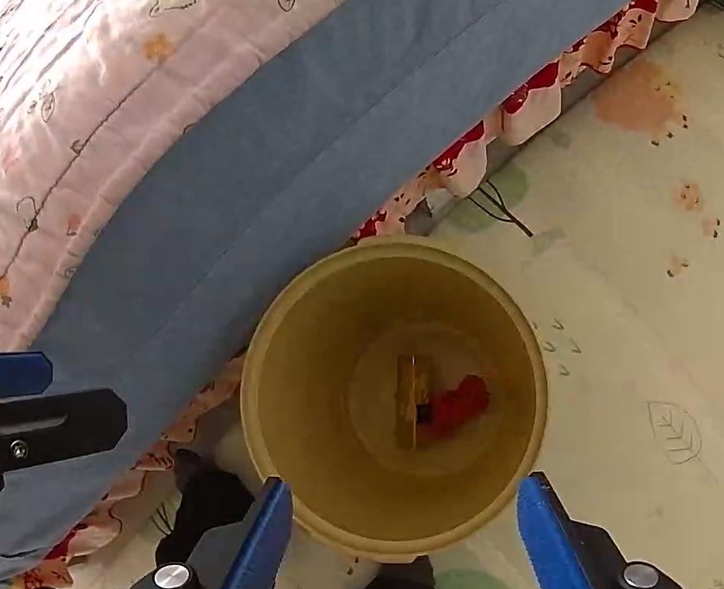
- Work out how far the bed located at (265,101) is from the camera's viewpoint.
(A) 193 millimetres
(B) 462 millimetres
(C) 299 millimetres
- C
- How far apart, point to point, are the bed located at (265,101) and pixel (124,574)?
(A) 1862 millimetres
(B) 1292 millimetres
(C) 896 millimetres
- C
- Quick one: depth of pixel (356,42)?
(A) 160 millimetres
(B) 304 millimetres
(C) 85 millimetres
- B
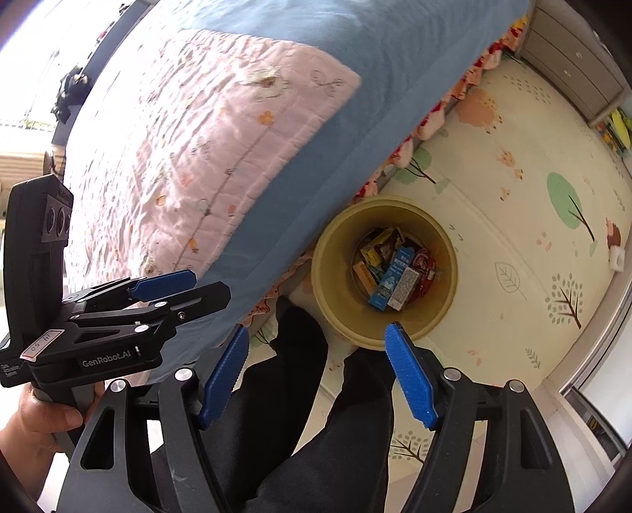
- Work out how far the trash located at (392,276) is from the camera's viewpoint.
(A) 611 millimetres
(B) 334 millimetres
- A
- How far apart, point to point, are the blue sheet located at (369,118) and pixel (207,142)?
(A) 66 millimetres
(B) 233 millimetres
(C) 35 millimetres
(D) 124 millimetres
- B
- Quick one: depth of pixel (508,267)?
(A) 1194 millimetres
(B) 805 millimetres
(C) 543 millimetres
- C
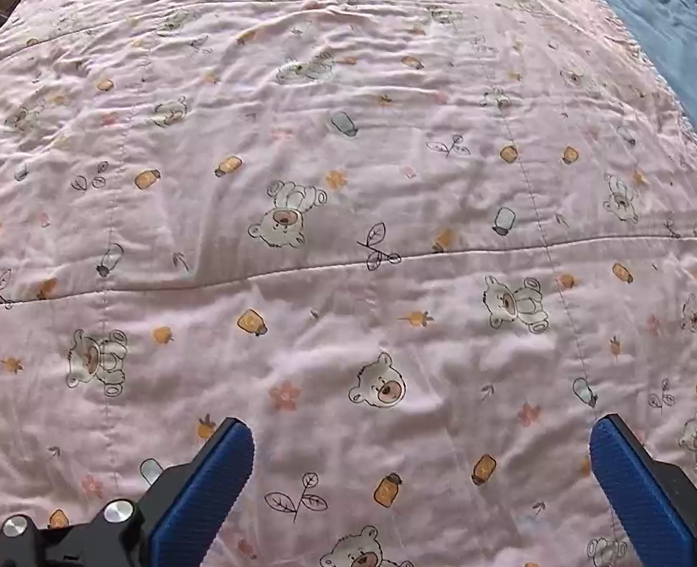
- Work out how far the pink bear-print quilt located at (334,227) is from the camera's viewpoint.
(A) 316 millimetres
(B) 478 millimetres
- A
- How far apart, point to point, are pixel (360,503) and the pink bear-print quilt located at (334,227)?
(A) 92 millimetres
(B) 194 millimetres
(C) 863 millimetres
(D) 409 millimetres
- B
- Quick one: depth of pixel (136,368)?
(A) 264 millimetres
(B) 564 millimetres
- A
